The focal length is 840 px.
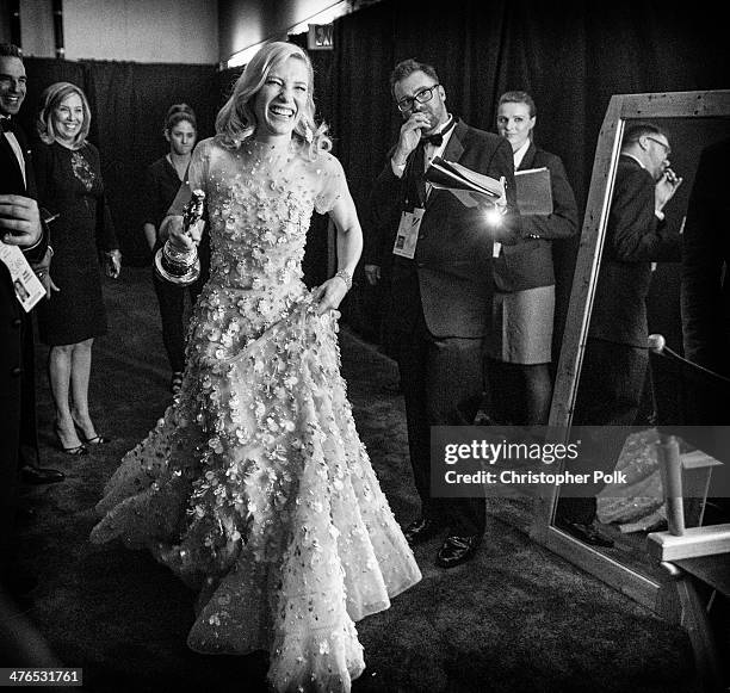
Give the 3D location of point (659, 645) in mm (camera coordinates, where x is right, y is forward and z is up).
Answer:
(818, 2334, -833)

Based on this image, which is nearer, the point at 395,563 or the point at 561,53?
the point at 395,563

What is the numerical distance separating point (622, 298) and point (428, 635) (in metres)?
1.17

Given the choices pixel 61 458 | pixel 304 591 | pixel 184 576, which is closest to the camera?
pixel 304 591

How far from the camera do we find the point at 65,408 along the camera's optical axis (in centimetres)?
382

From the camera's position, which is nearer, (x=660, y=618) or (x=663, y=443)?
(x=663, y=443)

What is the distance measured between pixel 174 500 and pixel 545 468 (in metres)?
1.25

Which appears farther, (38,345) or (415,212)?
(38,345)

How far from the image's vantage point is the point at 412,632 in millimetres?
2389

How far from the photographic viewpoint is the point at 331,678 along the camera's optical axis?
6.68ft

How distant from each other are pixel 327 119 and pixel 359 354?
2005 millimetres

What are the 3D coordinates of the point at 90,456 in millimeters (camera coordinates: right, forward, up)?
(-1261, 3846, -503)

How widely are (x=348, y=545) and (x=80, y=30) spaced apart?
32.4 ft

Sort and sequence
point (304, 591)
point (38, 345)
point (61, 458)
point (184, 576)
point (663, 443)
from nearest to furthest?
point (663, 443) < point (304, 591) < point (184, 576) < point (61, 458) < point (38, 345)

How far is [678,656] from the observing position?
2279mm

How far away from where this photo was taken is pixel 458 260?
2725mm

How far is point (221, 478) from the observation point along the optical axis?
2346mm

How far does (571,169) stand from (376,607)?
234 centimetres

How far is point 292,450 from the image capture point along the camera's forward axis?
233 cm

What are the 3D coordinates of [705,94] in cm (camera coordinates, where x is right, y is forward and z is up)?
(95, 235, 71)

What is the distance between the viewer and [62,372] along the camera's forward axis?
3.76 metres

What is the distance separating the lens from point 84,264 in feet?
12.3

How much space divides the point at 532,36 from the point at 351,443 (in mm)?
2549
